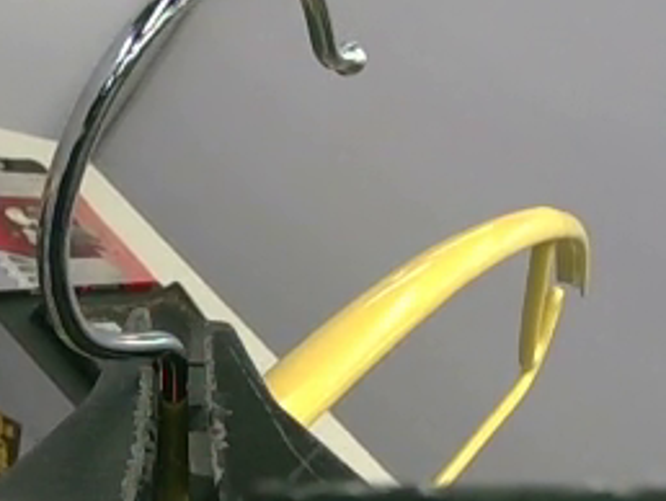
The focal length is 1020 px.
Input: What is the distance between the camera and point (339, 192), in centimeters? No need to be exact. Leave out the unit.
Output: 104
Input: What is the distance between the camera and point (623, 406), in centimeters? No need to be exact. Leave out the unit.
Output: 91
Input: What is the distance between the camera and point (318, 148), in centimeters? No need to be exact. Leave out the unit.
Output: 105
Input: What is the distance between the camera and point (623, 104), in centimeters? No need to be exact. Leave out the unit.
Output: 92
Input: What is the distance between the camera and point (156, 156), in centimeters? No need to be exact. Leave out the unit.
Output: 114
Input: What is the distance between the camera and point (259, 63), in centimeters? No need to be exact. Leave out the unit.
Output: 108
